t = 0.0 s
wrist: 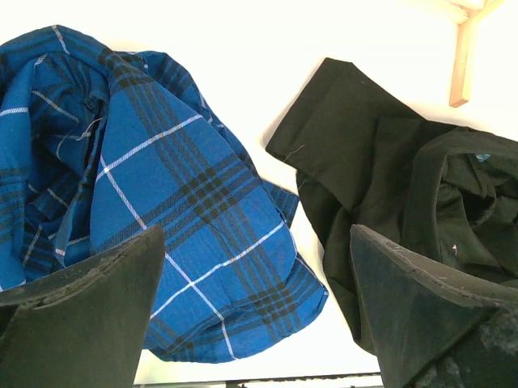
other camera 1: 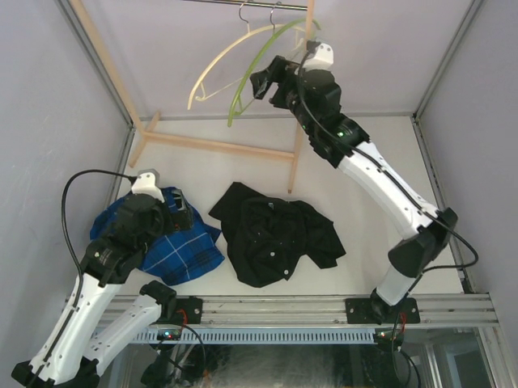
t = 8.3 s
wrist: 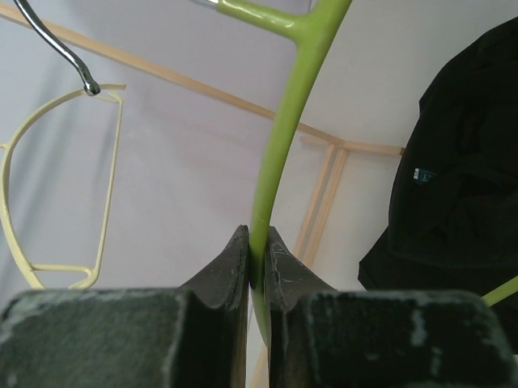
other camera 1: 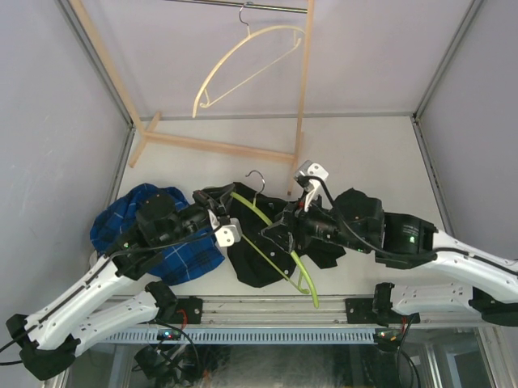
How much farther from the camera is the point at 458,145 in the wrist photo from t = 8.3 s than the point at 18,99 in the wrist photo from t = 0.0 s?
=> 0.074 m
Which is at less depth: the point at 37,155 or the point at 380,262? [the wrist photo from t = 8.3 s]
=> The point at 380,262
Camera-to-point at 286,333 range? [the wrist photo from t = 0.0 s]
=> 0.318 m
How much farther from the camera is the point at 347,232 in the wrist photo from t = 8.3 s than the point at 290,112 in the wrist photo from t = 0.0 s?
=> 0.142 m
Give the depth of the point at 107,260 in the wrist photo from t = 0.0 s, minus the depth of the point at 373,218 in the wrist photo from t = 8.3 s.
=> -0.386 m
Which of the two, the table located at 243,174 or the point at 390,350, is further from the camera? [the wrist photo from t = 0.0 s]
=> The table located at 243,174
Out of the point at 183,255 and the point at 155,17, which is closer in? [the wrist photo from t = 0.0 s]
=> The point at 183,255
